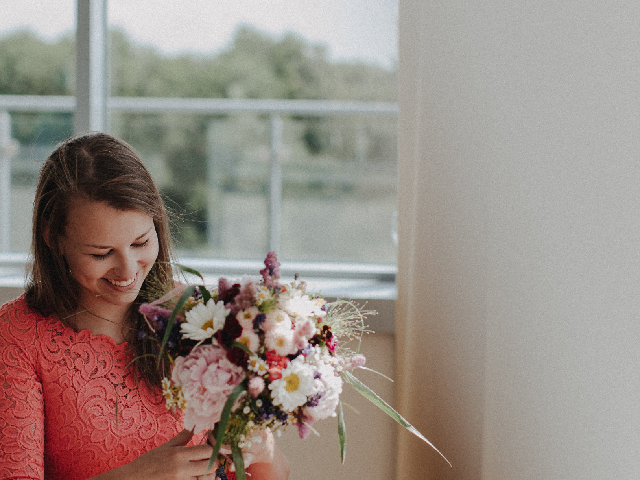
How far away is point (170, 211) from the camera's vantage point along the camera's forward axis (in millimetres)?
1666

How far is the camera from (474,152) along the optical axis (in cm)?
210

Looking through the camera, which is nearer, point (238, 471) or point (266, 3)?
point (238, 471)

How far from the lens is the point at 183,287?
4.40 ft

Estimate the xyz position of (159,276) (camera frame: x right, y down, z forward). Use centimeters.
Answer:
(-30, 7, 156)

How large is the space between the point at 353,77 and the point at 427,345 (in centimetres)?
114

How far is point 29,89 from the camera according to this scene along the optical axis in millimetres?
2871

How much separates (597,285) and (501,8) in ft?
2.26

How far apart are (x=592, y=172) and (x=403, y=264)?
60 cm

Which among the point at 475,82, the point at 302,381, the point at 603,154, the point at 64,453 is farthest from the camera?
the point at 475,82

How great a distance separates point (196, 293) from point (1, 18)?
197 centimetres

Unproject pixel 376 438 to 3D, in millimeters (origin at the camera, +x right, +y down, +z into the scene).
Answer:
(158, 557, 2418)

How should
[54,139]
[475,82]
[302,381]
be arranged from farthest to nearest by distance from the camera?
[54,139]
[475,82]
[302,381]

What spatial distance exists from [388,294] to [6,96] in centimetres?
150

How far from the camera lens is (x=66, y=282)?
146cm

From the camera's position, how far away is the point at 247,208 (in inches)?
124

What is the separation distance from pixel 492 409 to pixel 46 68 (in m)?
1.86

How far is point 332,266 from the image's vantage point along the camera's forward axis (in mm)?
2722

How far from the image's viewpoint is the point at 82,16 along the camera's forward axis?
247cm

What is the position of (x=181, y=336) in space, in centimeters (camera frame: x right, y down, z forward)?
(-20, 14, 121)

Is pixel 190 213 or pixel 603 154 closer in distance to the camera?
pixel 603 154

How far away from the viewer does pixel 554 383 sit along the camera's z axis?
195 cm

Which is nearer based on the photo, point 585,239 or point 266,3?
point 585,239
